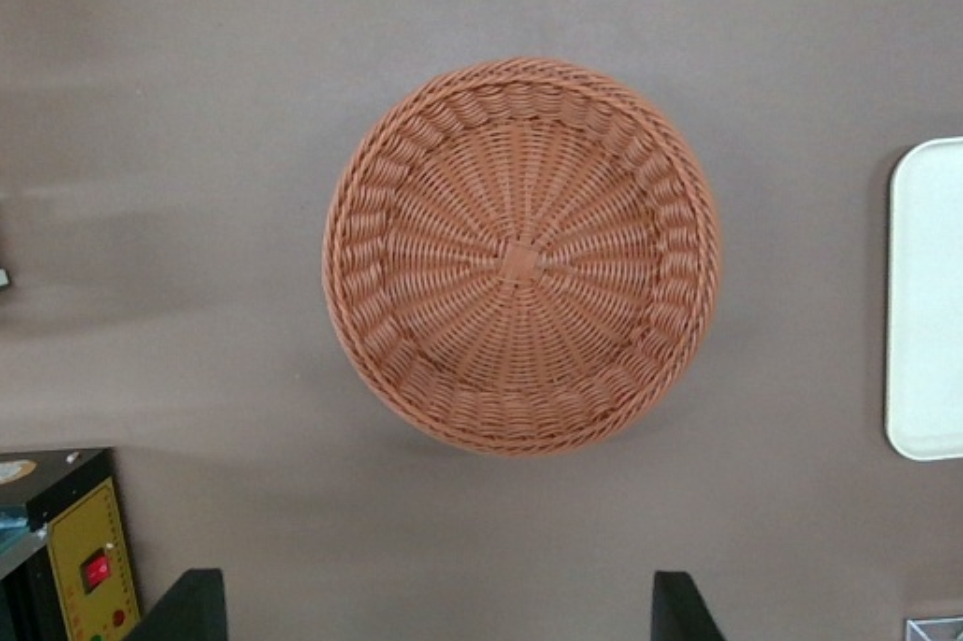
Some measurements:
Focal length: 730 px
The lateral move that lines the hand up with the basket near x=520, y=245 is 32 millimeters to the right.
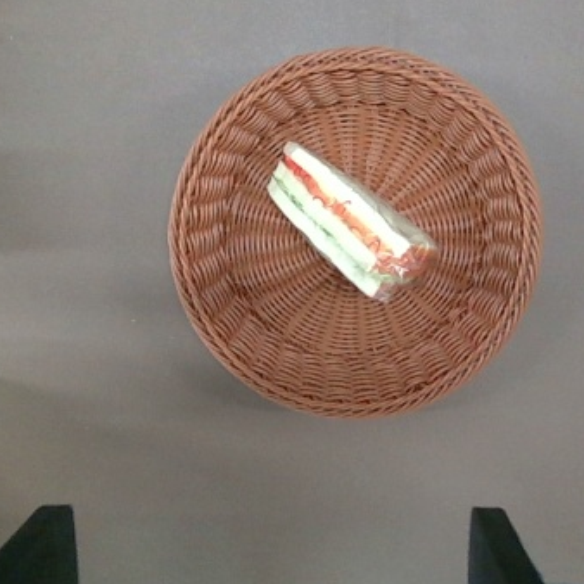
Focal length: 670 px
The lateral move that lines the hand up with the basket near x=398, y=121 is 72 millimeters to the right.
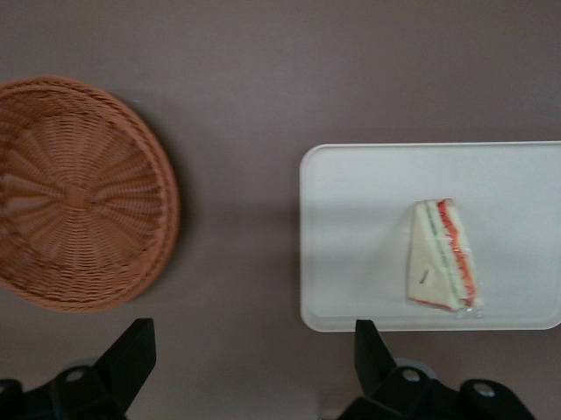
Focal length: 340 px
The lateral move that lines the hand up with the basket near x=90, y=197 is 243 millimeters to the left.
